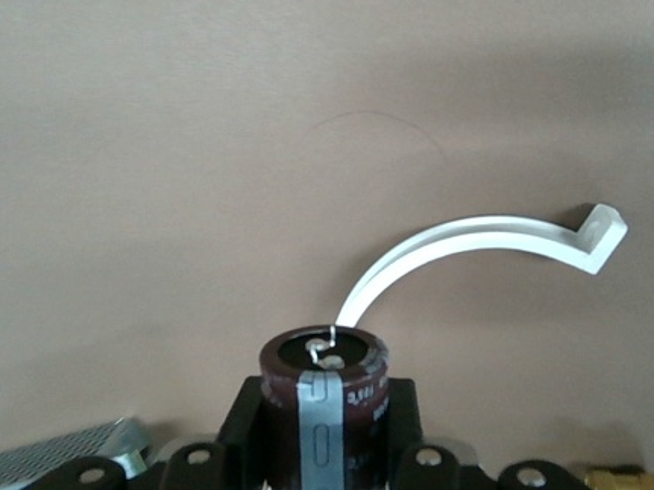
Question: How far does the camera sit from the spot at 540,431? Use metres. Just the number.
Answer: 0.301

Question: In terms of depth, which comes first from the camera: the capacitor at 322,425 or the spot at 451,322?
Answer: capacitor at 322,425

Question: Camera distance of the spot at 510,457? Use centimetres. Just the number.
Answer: 30.8

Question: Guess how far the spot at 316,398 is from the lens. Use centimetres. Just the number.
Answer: 13.1

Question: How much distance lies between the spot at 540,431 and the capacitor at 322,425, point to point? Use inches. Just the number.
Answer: 8.3

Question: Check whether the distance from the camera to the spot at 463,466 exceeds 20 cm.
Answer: No.

